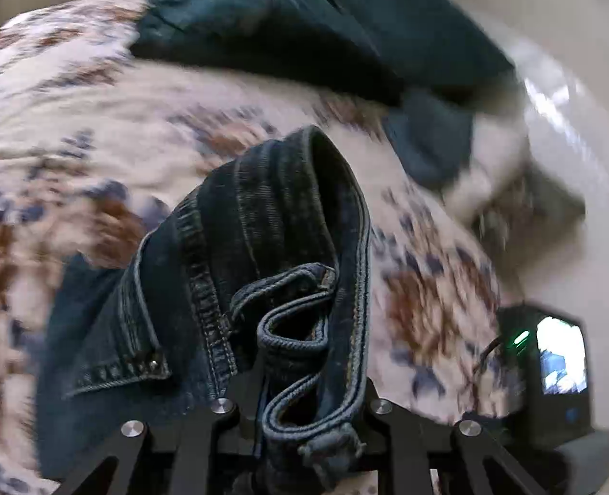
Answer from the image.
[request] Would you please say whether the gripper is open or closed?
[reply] Closed on the fabric.
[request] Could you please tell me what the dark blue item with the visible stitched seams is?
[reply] It is a piece of denim clothing.
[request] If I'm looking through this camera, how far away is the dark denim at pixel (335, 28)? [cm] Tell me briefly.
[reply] The distance between the lens and the dark denim at pixel (335, 28) is 50.1 cm.
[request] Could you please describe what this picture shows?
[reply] A black gripper holds a folded piece of dark denim clothing above a floral-patterned cloth, with more dark fabric behind it and a small device with a lit screen at the right.
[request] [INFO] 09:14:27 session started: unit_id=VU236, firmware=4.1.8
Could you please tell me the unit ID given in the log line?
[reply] The unit ID is VU236.
